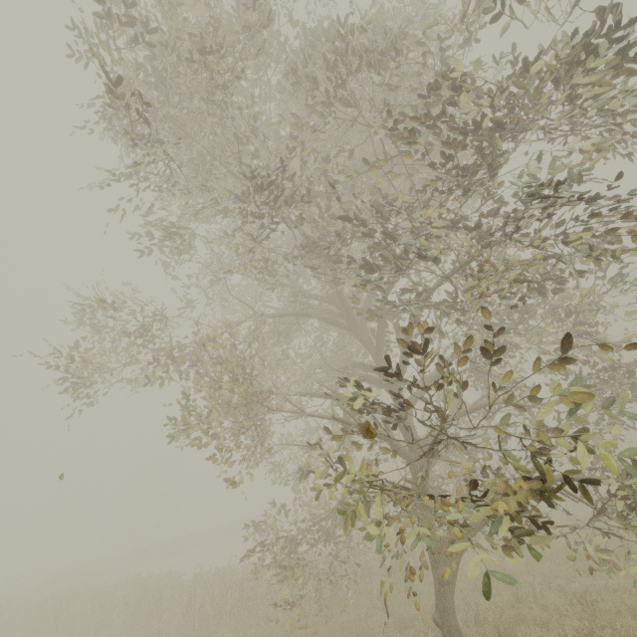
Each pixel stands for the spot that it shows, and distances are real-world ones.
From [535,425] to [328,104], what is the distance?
231 inches

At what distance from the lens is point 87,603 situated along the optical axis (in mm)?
17484

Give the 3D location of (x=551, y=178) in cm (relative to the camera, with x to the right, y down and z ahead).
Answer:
(226, -135, 309)

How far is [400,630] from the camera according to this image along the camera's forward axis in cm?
913

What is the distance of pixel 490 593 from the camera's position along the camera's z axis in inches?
101

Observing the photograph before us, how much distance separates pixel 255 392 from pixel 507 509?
4785mm

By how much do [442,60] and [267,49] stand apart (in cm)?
277

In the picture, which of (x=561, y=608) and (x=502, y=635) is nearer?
(x=502, y=635)

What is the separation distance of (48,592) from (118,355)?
2983cm

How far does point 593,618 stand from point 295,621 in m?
9.03

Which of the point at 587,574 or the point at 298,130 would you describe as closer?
the point at 298,130

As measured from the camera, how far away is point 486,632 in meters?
7.46

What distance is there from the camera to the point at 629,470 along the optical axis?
2.31 m

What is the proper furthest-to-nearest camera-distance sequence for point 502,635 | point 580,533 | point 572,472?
point 502,635
point 580,533
point 572,472

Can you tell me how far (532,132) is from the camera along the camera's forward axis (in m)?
3.81

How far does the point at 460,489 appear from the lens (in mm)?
3170

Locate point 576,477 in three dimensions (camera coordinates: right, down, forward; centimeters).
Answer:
(549, 337, 677)

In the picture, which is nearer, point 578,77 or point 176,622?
point 578,77

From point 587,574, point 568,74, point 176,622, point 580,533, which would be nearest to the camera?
point 568,74

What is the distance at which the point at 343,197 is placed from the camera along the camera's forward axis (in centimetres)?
1137

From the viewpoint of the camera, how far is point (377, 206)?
15.5ft

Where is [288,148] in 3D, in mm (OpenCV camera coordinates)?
(-650, -3632, 6816)
